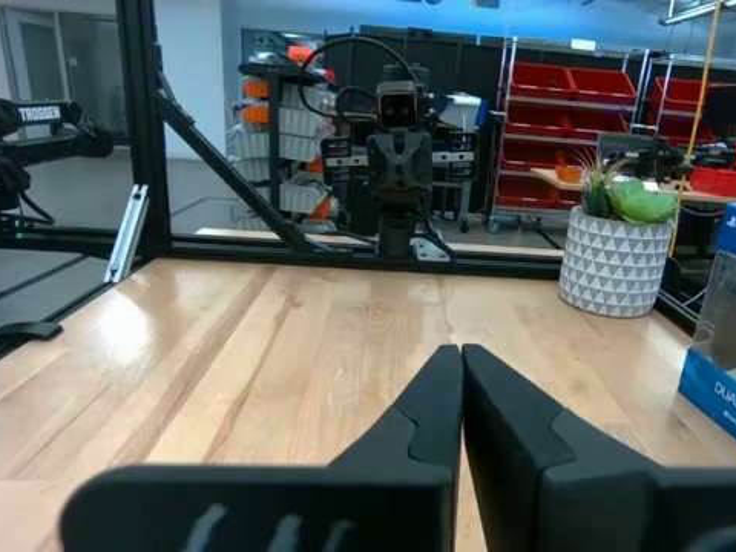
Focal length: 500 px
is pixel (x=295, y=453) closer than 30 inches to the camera yes
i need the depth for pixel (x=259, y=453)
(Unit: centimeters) about 35.7 centimeters
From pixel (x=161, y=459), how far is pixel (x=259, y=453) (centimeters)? about 6.5 centimeters
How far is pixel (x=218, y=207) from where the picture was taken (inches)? about 162.5 inches
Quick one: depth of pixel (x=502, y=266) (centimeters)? about 75.2 centimeters
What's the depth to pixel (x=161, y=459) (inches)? about 13.7 inches
